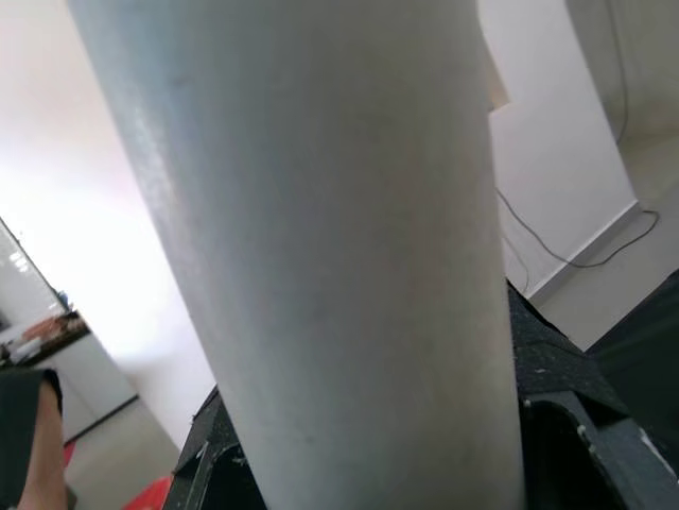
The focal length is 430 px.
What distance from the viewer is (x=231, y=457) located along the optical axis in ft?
0.201

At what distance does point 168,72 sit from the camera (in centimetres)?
4.9

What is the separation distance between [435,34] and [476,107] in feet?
0.038

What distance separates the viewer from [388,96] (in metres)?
0.049

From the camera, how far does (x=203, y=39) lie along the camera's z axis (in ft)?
0.150

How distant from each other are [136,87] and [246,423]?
0.045 metres

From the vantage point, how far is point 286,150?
48 millimetres

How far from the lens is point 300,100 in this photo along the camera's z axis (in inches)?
1.86

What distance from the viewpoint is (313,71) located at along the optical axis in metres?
0.047

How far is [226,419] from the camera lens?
6.7 centimetres

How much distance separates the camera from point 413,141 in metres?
0.051

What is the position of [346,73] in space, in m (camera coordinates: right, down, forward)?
(0.001, -0.019, 0.048)

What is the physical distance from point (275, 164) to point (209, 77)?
12 mm

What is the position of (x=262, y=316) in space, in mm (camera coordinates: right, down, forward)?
(-10, 9, 55)

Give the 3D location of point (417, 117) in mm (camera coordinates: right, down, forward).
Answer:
(9, -16, 51)

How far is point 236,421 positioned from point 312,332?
18 millimetres
